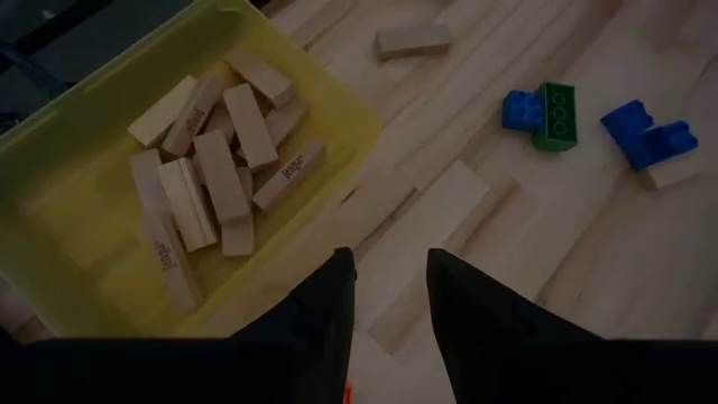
When the small blue brick at (522, 113) is dragged toward the photo's centre, which side of it trails, left or right? Answer: right
To widen the gap between the small blue brick at (522, 113) and the plain tan wooden block at (295, 170) by nudging only the plain tan wooden block at (295, 170), which side of the plain tan wooden block at (295, 170) do you touch, right or left, in the camera's view? Answer: right
Suppose the yellow tray at (81, 265) gets bumped rightward in the photo. Does that move it toward the centre? Answer: yes
